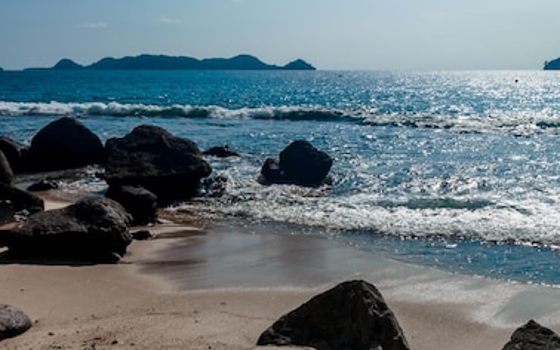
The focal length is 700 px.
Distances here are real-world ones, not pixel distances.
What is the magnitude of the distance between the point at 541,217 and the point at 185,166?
791 cm

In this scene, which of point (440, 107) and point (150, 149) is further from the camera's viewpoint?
point (440, 107)

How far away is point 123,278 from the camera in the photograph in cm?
908

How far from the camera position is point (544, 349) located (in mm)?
4201

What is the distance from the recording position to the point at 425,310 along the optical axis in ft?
24.5

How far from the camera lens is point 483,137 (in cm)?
2950

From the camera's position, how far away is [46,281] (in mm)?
8785

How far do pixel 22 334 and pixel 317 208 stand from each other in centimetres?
823

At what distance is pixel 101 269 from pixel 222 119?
102 ft

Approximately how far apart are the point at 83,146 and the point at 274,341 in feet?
54.3

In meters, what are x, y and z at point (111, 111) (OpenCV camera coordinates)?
(-10.45, -3.97, 44.73)

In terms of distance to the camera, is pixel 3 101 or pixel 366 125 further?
pixel 3 101

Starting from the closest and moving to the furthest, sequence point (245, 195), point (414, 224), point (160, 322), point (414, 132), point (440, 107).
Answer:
point (160, 322)
point (414, 224)
point (245, 195)
point (414, 132)
point (440, 107)

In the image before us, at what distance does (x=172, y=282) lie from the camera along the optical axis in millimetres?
8862

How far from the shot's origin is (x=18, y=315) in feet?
22.5

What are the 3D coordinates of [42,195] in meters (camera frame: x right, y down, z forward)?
(-5.34, 0.44, 16.40)

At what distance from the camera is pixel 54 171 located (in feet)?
68.7

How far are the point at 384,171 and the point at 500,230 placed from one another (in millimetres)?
7870

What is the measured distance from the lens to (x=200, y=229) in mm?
12617

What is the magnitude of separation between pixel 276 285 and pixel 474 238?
4.12 m

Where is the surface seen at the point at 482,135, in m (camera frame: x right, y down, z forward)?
(8.96, -1.73, 30.22)

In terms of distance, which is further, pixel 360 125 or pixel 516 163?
pixel 360 125

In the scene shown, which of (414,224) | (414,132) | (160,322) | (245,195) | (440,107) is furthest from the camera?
(440,107)
